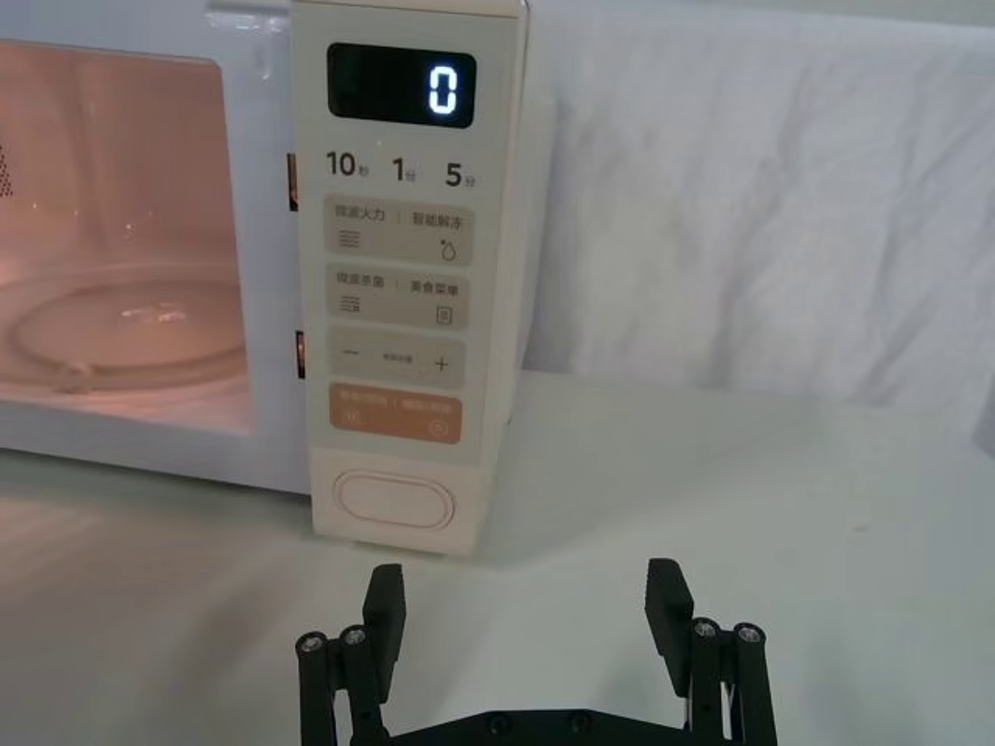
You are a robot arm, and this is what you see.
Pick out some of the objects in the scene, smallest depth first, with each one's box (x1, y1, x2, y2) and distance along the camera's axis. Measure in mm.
1. white microwave oven: [0, 0, 552, 553], 240 mm
2. glass turntable plate: [0, 264, 246, 393], 422 mm
3. white cloth curtain: [525, 0, 995, 454], 528 mm

